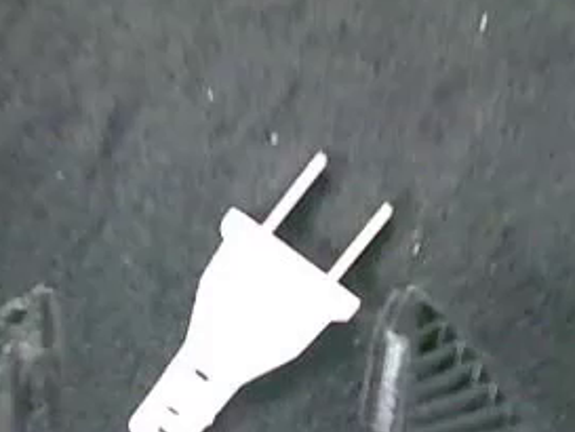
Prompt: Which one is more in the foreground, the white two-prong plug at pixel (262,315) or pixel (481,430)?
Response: pixel (481,430)

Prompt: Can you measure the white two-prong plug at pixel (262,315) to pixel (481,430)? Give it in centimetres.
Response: 5.6 cm

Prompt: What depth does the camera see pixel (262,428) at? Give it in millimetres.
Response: 161 mm

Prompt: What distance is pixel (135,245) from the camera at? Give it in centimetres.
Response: 15.9 cm

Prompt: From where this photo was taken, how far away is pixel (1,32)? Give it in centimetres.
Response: 15.7 cm

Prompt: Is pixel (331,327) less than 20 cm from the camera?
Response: yes

